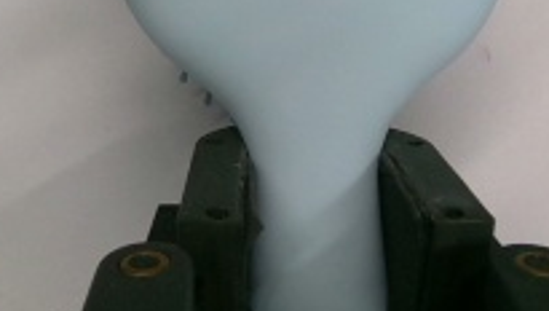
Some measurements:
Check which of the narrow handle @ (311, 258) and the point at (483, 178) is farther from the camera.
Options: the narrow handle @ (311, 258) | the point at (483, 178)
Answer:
the point at (483, 178)
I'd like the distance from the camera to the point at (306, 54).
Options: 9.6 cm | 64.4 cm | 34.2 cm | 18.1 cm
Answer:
9.6 cm
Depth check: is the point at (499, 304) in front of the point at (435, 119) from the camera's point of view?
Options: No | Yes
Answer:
Yes
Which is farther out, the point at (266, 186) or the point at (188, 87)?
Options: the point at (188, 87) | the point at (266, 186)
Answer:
the point at (188, 87)
